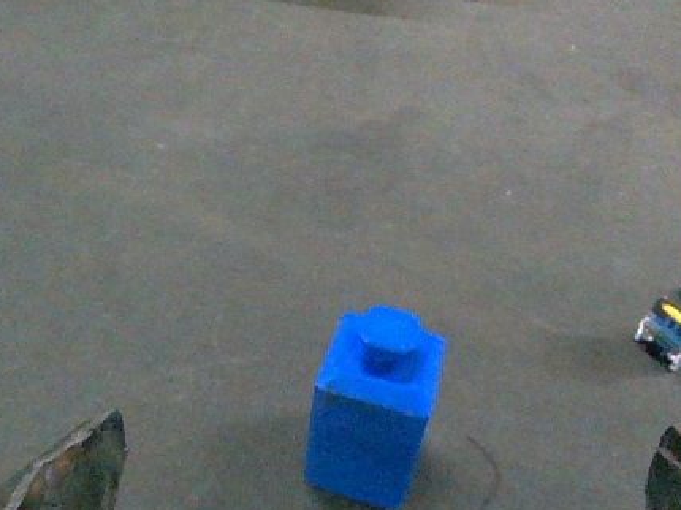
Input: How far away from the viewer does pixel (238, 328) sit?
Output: 37.0 centimeters
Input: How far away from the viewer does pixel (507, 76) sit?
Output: 76.7 centimeters
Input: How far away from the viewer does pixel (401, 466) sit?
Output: 26.2 centimeters
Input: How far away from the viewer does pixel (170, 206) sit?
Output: 46.6 centimeters
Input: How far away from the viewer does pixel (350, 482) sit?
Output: 27.7 centimeters
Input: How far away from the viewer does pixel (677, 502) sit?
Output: 9.1 centimeters
